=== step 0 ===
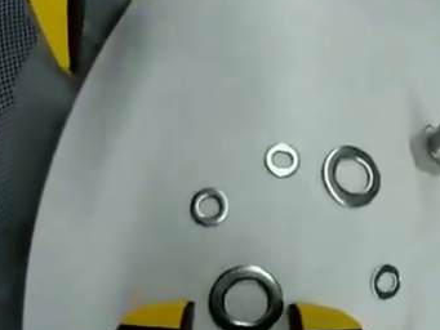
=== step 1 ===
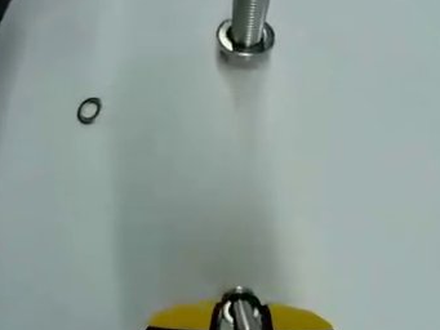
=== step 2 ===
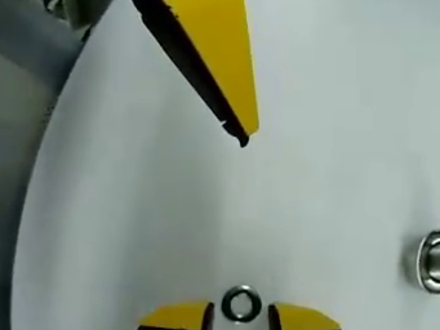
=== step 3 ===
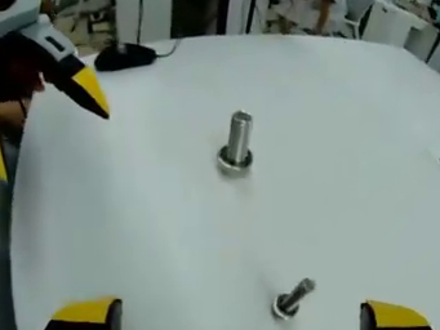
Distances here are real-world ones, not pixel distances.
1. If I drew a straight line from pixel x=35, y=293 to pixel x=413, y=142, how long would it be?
53.3 cm
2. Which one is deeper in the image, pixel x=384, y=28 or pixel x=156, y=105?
Pixel x=384, y=28
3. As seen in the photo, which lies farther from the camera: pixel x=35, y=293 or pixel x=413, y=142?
Pixel x=413, y=142
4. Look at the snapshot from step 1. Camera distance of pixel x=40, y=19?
19.2 cm
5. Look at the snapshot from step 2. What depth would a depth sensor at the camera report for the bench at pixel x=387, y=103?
15.4 cm
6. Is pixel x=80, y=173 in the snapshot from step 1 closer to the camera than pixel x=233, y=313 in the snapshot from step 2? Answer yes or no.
No
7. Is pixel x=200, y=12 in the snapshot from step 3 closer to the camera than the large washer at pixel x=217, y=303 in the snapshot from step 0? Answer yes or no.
No
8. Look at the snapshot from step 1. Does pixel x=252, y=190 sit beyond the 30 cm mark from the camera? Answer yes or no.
No
